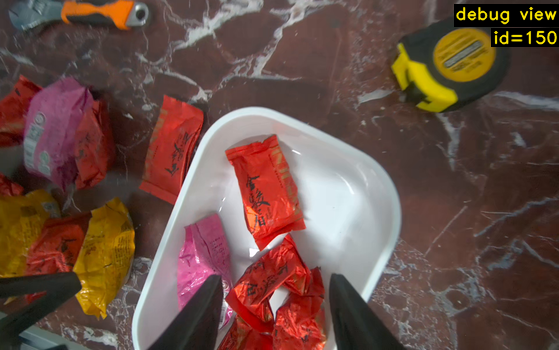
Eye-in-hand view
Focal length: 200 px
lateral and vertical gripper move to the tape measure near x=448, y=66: right 138 mm, then up 88 mm
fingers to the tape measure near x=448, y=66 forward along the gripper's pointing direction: 115 mm
